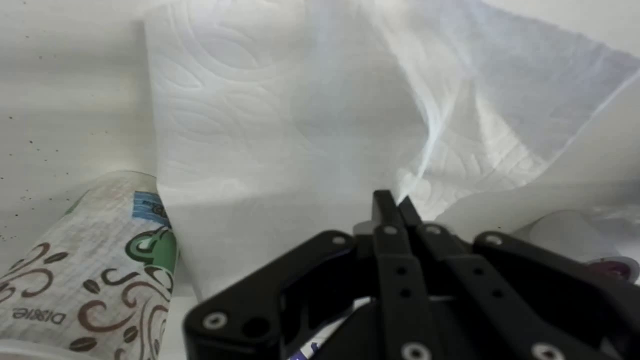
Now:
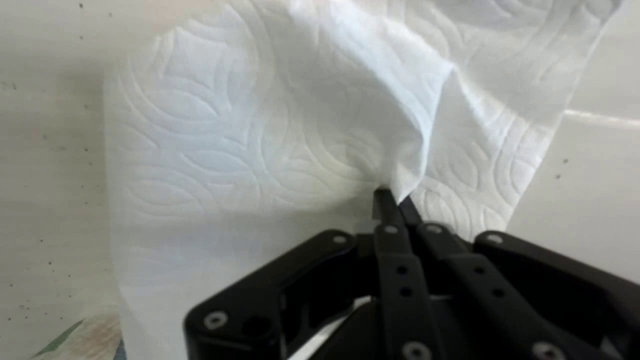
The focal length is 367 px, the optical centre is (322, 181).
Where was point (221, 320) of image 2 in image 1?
on the gripper
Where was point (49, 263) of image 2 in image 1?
[30, 142]
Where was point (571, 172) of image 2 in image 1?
out of view
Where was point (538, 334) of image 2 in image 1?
on the gripper
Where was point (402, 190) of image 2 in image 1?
moved
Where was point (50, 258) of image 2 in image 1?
[29, 137]
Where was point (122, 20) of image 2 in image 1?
out of view
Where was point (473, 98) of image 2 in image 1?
moved
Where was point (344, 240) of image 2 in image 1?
on the gripper
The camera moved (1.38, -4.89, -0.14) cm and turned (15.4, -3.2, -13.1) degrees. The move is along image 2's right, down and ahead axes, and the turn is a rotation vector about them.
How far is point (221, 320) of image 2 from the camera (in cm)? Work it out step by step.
Match in image 1: it moves with the camera, so can't triangulate
Depth ≈ 8.7 cm
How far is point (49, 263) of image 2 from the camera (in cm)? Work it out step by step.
Match in image 1: (30, 142)
Lens distortion: small
With the camera's turn undone = (30, 142) rotated by (-15.4, 3.2, 13.1) degrees = (70, 180)
Shift in y = 180 − 263 = -83 px
Pixels from centre = 180 − 181 = -1 px
Depth = (focal length × move down − pixels from centre × move ahead) / shift = (367 × (-4.89) − (-1) × (-0.14)) / (-83) = (-1794.63 − 0.14) / (-83) = -1794.77 / (-83) = 21.6 cm
